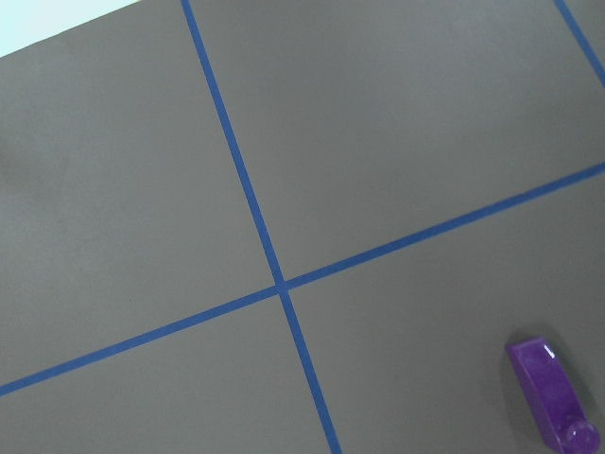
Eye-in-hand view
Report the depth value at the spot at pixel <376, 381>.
Approximately 16.9 inches
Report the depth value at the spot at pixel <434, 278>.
Approximately 17.7 inches
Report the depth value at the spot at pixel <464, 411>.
Approximately 16.5 inches
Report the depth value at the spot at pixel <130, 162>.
Approximately 19.9 inches
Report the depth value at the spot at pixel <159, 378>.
Approximately 17.5 inches
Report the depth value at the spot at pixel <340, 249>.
Approximately 18.3 inches
